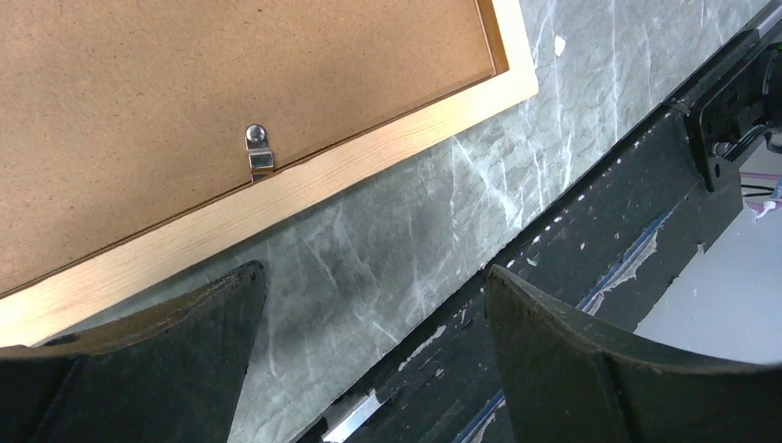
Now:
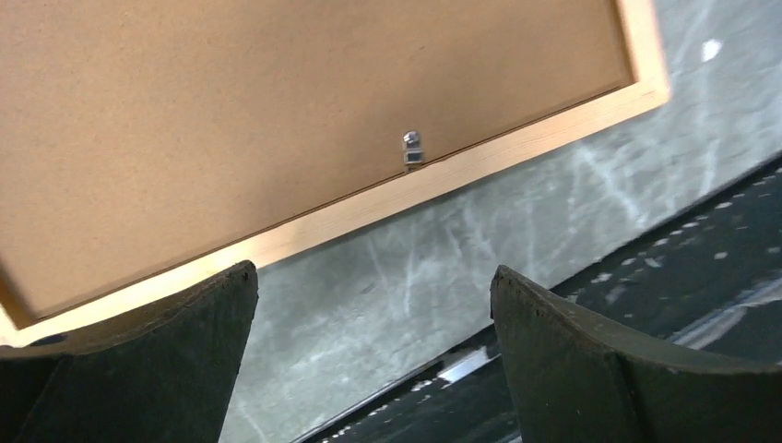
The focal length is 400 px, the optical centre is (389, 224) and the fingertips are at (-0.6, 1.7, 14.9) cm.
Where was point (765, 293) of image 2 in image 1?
[616, 277]
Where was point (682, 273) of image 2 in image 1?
[555, 268]
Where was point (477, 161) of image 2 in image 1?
[345, 163]
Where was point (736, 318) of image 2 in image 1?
[597, 305]
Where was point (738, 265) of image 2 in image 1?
[595, 253]
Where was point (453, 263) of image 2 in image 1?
[326, 294]
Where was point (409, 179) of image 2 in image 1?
[257, 192]
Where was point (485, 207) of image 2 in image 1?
[359, 219]
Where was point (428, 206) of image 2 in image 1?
[287, 225]
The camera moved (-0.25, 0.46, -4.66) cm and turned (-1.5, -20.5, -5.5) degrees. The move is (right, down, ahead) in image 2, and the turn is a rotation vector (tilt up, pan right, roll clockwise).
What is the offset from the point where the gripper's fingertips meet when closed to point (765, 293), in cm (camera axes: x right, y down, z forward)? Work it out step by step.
Match in image 1: (616, 277)
Lens distortion: small
Corrected for the turn = (616, 277) rotated by (1.5, 20.5, 5.5) degrees = (855, 320)
Parallax in x = 855 - 765 = 90 px
Pixels from centre = 855 - 389 = 466 px
Depth = (focal length · move right - pixels from centre · move ahead) / parallax = (400 · (-0.25) - 466 · (-4.66)) / 90 = (-100 - (-2171.56)) / 90 = 2071.56 / 90 = 23.0 cm
Right of the camera ≈ 22.0 cm
Down from the camera ≈ 4.1 cm
Offset = (right, down, depth) - fingertips = (22.0, 4.1, 23.0) - (-0.6, 1.7, 14.9) = (22.6, 2.4, 8.1) cm
Would the fingertips close on that exact spot? no
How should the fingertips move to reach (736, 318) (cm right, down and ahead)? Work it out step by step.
Match in image 1: (597, 305)
Lens distortion: small
Corrected for the turn = (597, 305) rotated by (1.5, 20.5, 5.5) degrees = (817, 352)
Parallax in x = 817 - 736 = 81 px
Pixels from centre = 817 - 389 = 428 px
Depth = (focal length · move right - pixels from centre · move ahead) / parallax = (400 · (-0.25) - 428 · (-4.66)) / 81 = (-100 - (-1994.48)) / 81 = 1894.48 / 81 = 23.4 cm
Right of the camera ≈ 20.6 cm
Down from the camera ≈ 5.6 cm
Offset = (right, down, depth) - fingertips = (20.6, 5.6, 23.4) - (-0.6, 1.7, 14.9) = (21.2, 3.9, 8.5) cm
Would the fingertips close on that exact spot? no
